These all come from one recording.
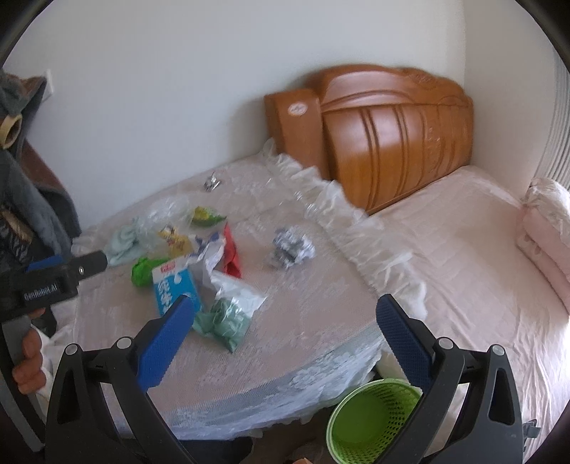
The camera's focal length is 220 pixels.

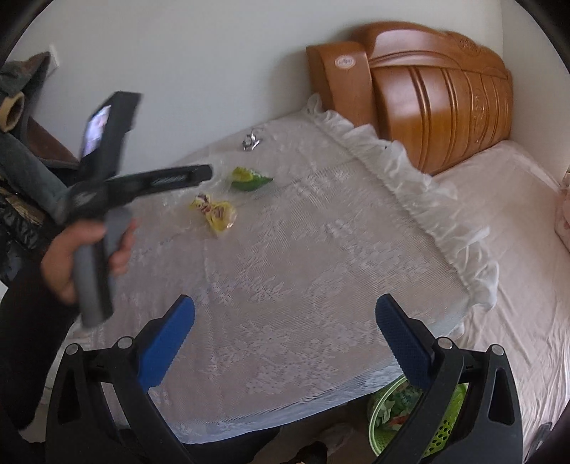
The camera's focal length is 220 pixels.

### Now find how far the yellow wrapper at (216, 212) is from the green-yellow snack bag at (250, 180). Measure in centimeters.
Best guess: 7.9 cm.

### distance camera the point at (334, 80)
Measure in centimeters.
About 42.3 cm from the camera.

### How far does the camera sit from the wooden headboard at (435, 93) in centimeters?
Around 47.3 cm.

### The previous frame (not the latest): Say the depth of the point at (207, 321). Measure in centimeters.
Its depth is about 25.5 cm.

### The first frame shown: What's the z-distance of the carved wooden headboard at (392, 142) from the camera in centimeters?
I'd estimate 69.6 cm.

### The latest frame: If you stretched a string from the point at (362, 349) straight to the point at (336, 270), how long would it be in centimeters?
Straight line: 9.9 cm.

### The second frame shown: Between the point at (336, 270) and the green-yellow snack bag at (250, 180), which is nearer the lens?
The point at (336, 270) is nearer.

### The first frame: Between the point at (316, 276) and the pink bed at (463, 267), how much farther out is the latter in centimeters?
The pink bed at (463, 267) is 28.7 cm farther back.

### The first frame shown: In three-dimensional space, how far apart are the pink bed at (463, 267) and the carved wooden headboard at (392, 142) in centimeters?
The distance is about 54.8 cm.

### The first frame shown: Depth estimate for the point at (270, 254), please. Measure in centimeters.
It's about 37.1 cm away.

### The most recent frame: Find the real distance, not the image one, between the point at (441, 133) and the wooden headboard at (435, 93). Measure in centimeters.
Straight line: 14.9 cm.

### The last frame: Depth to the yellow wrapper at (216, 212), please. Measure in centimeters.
That's 31.3 cm.

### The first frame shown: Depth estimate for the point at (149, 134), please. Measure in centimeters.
48.7 cm, roughly.

